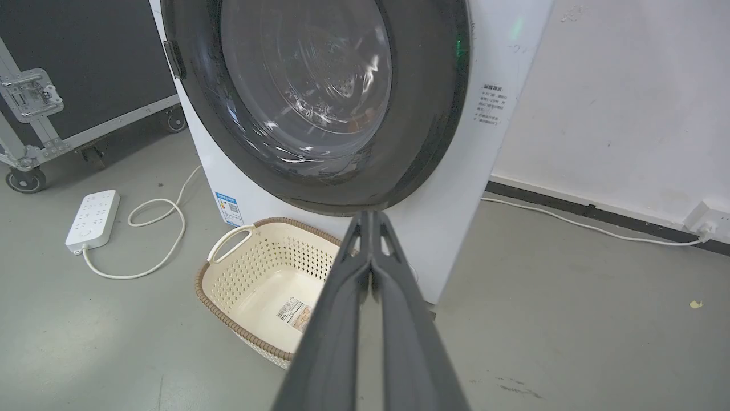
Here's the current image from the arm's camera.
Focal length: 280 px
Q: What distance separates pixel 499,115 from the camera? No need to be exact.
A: 342 mm.
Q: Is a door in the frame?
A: Yes.
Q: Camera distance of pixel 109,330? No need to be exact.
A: 568 mm.
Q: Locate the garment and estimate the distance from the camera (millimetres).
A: No garment visible.
